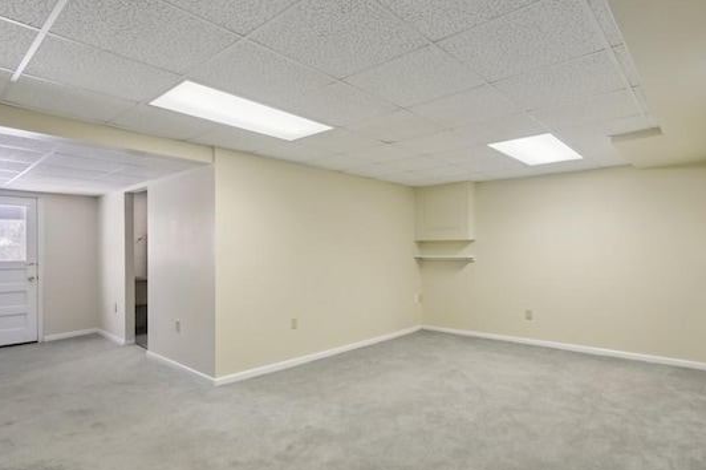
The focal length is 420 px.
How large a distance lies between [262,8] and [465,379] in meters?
3.55

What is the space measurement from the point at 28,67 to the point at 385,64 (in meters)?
1.90

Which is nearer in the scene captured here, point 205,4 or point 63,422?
point 205,4

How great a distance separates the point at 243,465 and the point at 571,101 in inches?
122

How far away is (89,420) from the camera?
125 inches

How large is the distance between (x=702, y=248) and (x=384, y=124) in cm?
368

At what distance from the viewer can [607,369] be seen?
13.7 ft

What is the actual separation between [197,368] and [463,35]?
3.84 m

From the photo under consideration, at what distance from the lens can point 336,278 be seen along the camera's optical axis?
5.20 m

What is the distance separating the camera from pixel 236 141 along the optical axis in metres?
3.85

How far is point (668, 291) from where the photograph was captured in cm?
438

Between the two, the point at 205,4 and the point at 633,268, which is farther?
the point at 633,268

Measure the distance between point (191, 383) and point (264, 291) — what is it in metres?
1.11

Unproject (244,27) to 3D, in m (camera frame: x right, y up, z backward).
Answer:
(-0.48, 0.92, -1.91)

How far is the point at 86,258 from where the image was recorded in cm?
666

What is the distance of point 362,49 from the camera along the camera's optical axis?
6.85 ft

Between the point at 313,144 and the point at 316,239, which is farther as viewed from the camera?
the point at 316,239

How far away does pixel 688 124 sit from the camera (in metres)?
3.04

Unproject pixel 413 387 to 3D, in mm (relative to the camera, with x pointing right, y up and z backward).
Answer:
(561, -1410, -3785)

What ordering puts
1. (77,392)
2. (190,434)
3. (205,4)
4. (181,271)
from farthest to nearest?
(181,271) → (77,392) → (190,434) → (205,4)

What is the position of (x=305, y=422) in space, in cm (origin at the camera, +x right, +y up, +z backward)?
(-34, -138, -303)

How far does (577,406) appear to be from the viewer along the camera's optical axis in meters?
3.21

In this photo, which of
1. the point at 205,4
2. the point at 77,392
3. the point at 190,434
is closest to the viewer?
the point at 205,4
